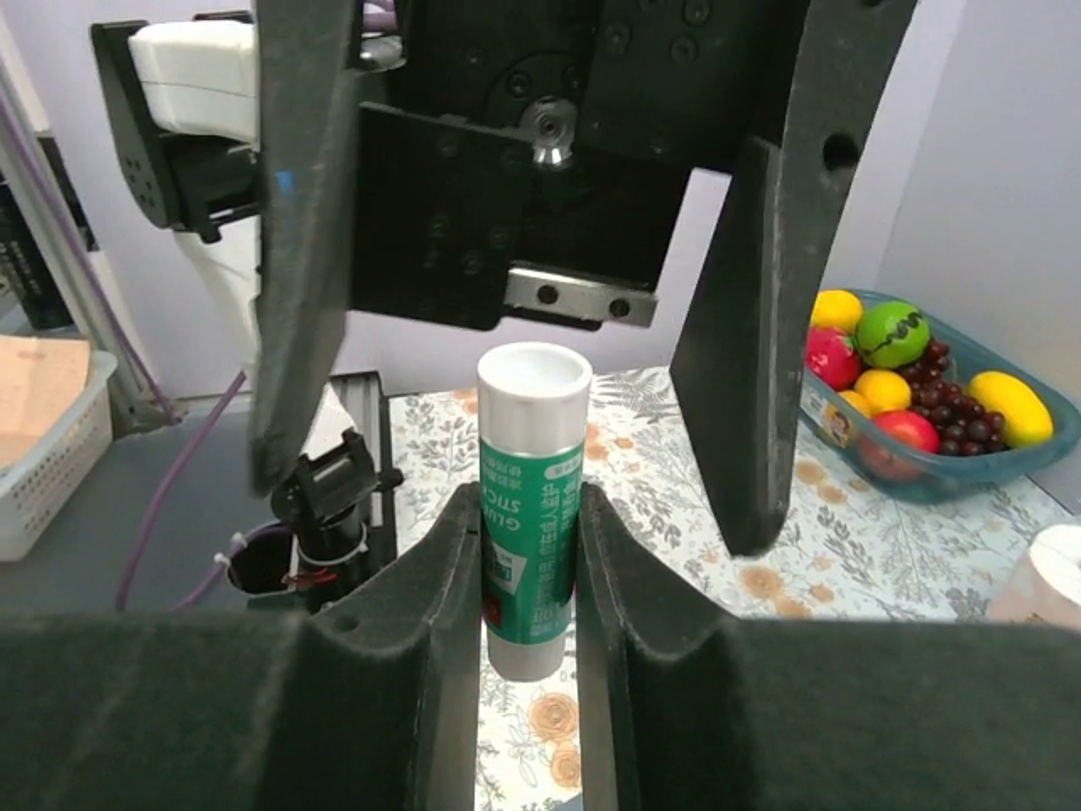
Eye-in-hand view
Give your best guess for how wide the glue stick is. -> Around 18 mm, I'd say.
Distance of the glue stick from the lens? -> Looks like 109 mm.
